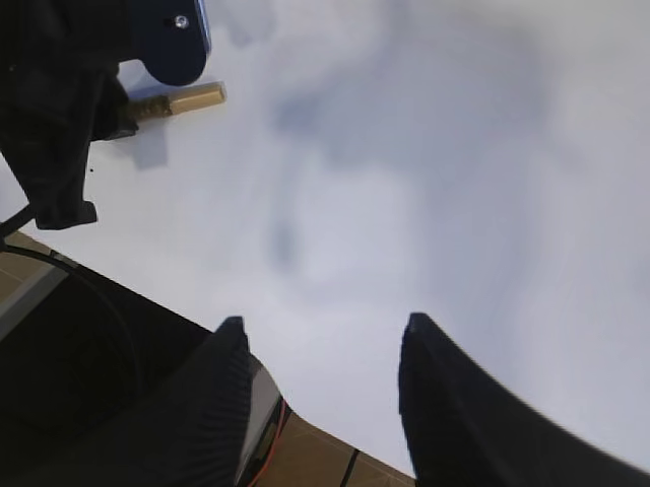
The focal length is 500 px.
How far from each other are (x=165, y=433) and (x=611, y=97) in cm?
32.1

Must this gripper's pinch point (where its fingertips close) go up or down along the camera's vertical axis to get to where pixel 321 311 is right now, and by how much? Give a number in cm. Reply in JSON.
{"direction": "down", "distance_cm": 3.2}

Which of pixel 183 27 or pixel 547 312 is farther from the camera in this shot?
pixel 547 312

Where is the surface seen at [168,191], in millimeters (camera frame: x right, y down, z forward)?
(-103, -21, 324)

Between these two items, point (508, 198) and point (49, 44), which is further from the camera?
point (508, 198)

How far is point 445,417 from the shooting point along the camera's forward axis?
0.08 metres

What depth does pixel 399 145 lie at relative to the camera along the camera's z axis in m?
0.31

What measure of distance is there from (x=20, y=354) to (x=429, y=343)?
1.834 feet

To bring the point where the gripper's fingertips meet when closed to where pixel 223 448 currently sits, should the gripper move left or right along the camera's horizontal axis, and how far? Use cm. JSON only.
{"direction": "left", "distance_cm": 1.8}

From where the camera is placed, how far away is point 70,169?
220 mm

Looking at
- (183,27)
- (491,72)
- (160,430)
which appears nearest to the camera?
(160,430)

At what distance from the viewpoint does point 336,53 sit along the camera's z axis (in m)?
0.31

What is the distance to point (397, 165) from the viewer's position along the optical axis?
1.034 feet

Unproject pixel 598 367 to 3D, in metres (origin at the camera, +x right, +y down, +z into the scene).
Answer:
(0.174, 0.092, 0.321)

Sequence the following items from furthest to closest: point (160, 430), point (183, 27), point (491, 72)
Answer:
point (491, 72) → point (183, 27) → point (160, 430)

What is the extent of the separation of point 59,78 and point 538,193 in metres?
0.27

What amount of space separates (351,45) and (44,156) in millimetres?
185

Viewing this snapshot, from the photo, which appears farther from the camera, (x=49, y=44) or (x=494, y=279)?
(x=494, y=279)

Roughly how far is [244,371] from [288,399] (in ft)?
0.79

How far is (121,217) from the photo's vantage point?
12.89 inches

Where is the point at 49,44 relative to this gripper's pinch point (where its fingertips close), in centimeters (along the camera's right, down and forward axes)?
(-10.3, -9.3, 6.8)

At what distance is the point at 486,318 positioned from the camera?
0.32 m

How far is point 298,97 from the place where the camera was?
1.029 ft

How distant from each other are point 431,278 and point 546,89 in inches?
5.33

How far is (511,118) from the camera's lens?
0.31m

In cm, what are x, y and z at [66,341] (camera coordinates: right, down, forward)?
(-26.2, 11.9, 50.8)

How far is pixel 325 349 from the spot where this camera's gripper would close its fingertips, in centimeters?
21.6
